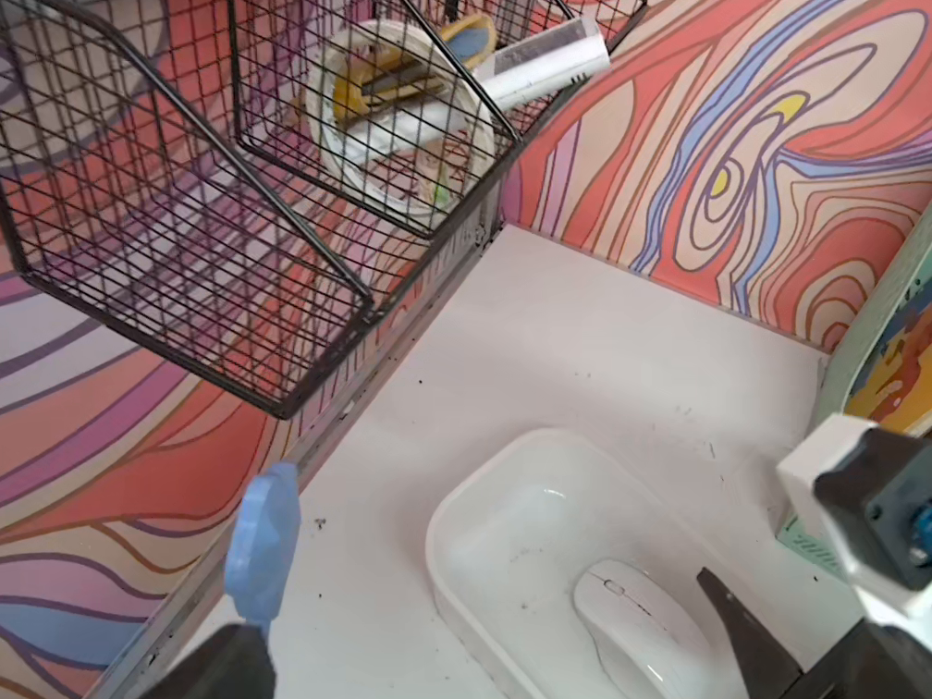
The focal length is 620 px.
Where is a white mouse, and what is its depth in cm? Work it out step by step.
Pixel: (655, 649)
Opposite edges: (605, 668), (680, 605)
Apparent span = √((680 - 605)² + (668 - 605)²) = 98 px
Physical span ≈ 6.8 cm
Distance from the camera = focal length · physical span / apparent span = 620 · 6.8 / 98 = 43.0 cm
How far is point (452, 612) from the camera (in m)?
0.419
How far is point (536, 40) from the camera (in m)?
0.330
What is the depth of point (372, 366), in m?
0.616
